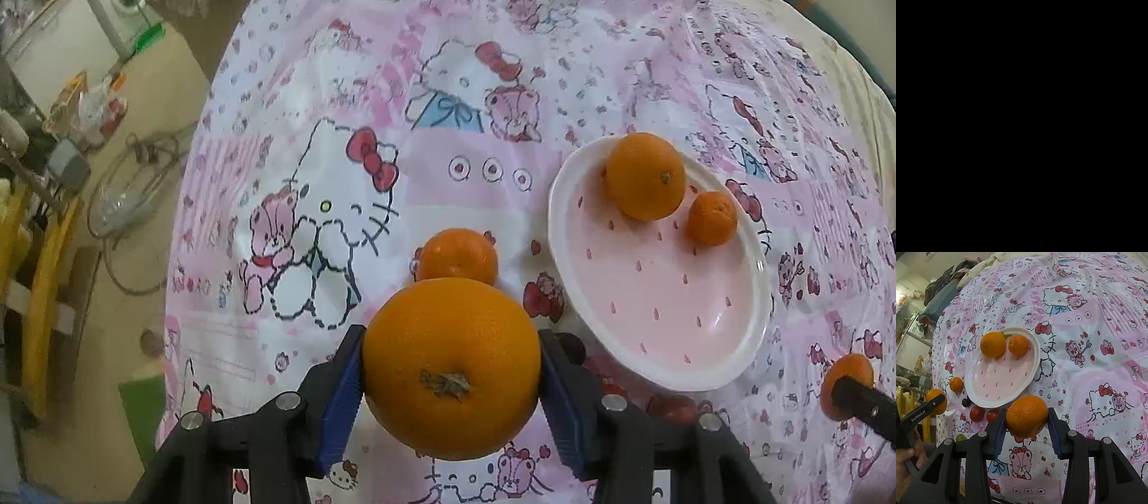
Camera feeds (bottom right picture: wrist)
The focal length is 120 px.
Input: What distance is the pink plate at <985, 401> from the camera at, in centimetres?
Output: 23.8 cm.
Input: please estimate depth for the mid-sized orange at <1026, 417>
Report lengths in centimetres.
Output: 9.5 cm.
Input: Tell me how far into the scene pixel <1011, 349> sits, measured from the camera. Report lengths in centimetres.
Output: 24.3 cm.
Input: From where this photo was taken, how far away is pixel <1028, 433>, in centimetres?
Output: 9.7 cm.
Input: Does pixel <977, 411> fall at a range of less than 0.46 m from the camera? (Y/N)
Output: Y.
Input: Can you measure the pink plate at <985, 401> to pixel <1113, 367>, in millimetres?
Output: 253 mm.
